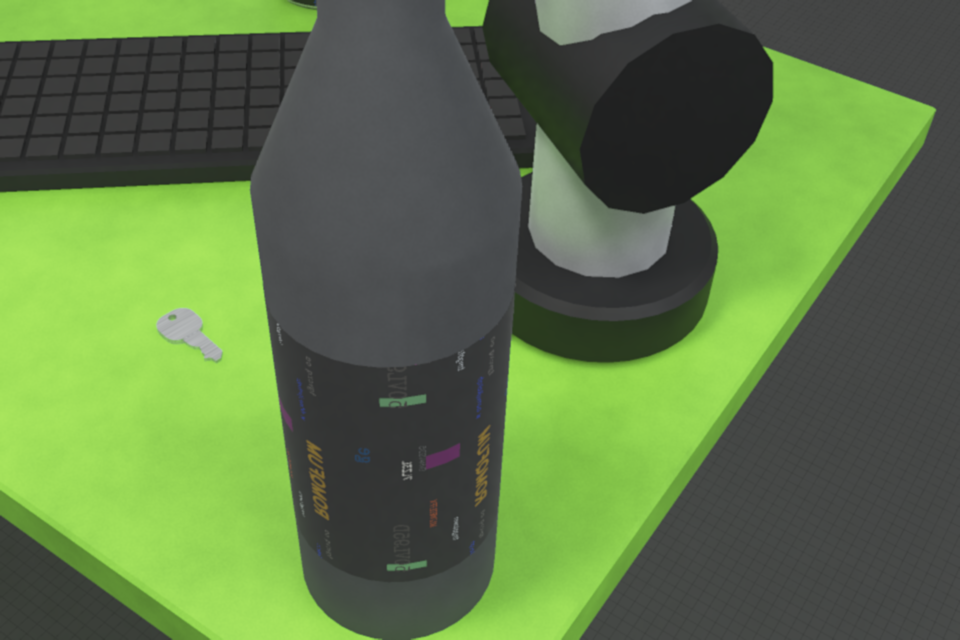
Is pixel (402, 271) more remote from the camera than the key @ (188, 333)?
No
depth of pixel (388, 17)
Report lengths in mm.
Approx. 270 mm
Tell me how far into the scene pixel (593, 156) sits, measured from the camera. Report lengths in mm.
Approx. 442 mm
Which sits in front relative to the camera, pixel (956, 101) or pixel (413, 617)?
Pixel (413, 617)
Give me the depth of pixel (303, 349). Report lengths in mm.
Approx. 328 mm
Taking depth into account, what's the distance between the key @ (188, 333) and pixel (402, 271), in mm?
Approx. 262 mm
